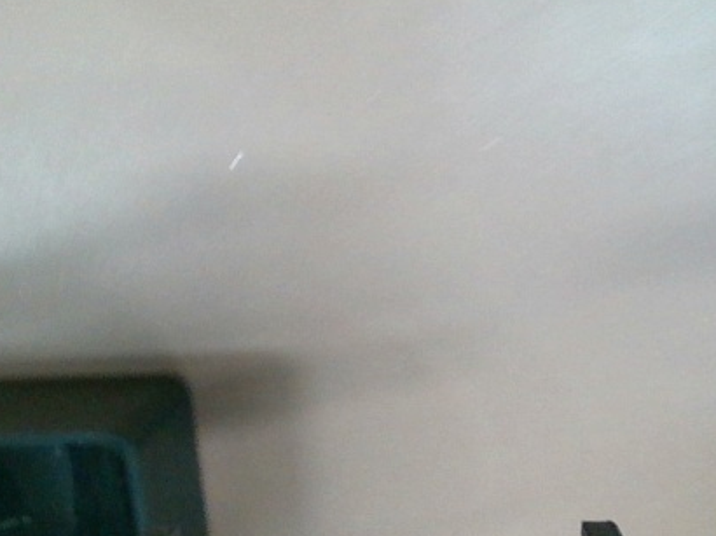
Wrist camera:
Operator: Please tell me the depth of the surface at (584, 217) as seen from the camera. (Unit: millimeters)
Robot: Around 365 mm.
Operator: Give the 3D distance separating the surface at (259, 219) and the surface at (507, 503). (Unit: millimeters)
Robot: Around 227 mm.
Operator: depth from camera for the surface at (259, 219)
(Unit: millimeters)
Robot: That's 384 mm.
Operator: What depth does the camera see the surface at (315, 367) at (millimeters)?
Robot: The camera is 399 mm from the surface at (315, 367).
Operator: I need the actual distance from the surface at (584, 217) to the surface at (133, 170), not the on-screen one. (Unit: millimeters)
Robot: approx 249 mm
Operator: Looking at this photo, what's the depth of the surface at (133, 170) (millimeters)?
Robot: Maybe 385 mm.
